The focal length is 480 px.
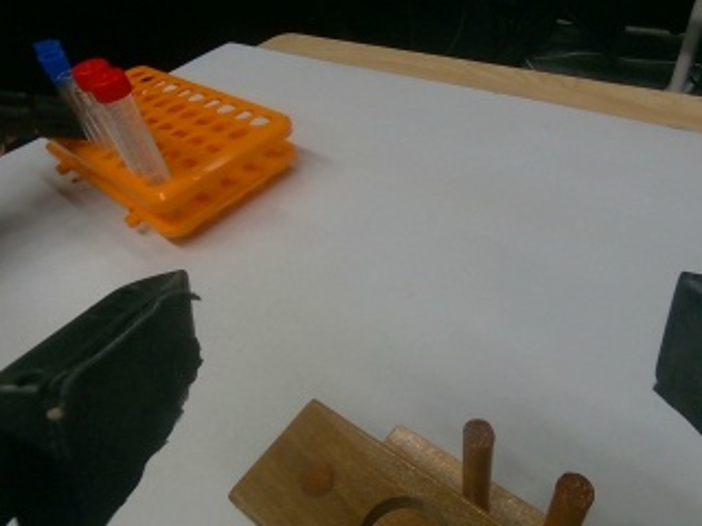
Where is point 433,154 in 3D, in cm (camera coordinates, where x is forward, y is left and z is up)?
(37.7, -6.6, 8.7)

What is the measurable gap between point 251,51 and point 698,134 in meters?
0.50

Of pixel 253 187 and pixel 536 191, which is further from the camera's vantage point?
pixel 253 187

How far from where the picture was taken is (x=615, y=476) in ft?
0.62

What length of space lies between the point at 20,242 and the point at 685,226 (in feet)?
1.56

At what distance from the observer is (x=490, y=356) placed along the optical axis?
9.40 inches

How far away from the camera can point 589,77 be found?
167.4cm

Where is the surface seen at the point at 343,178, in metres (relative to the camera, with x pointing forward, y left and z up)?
(0.375, 0.005, 0.066)

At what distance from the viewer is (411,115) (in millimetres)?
429

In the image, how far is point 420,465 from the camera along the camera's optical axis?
194 millimetres

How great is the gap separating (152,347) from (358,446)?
0.248ft

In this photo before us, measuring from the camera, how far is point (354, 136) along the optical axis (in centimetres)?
41.8

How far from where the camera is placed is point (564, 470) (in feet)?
0.64

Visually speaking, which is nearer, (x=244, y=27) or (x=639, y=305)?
(x=639, y=305)

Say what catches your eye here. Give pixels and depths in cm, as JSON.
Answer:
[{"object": "stand", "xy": [352, 487], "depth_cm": 12.2}]

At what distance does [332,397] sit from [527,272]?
0.435ft

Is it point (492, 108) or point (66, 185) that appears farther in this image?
point (66, 185)

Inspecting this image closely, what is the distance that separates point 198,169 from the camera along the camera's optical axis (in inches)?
12.87
